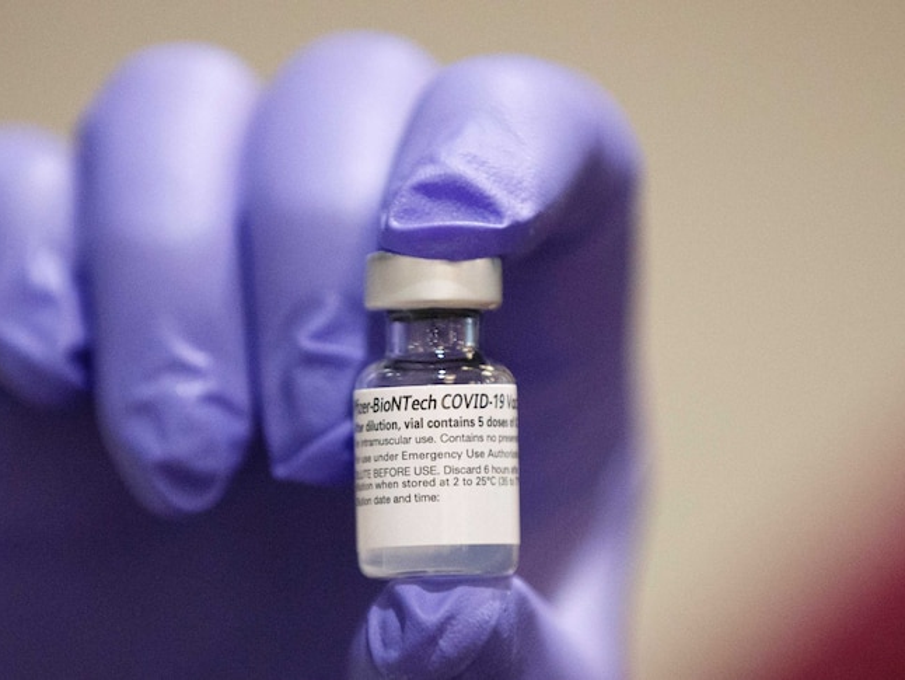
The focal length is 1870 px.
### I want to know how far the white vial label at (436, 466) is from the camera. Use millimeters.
185 mm

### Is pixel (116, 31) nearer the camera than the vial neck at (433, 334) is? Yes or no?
no

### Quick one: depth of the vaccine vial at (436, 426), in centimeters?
18.5 cm

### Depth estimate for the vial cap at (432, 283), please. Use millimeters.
186 mm

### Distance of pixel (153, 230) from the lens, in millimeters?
207 mm

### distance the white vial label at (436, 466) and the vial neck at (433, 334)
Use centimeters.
1.7 cm

